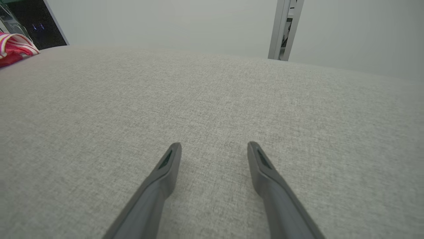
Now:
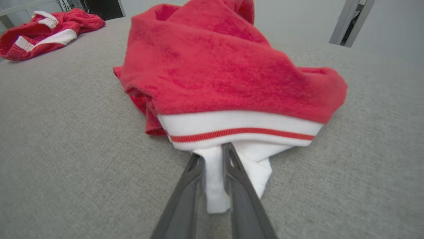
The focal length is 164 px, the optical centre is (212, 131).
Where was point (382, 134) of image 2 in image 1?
[279, 162]
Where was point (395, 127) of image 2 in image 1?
[296, 149]
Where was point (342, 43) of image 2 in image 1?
[279, 55]
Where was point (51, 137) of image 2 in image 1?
out of view
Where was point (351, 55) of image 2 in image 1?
[267, 68]
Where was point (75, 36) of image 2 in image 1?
out of view
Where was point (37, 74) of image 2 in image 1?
out of view
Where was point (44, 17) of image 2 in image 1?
out of view
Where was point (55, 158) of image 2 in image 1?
out of view
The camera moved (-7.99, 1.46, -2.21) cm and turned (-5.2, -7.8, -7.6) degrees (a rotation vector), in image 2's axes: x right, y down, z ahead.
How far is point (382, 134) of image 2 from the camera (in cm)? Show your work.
In image 1: (279, 162)
Lens distortion: too large to triangulate
Depth ≈ 12.6 cm
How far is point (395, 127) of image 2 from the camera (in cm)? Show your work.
In image 1: (296, 149)
Lens distortion: too large to triangulate
Depth ≈ 13.1 cm
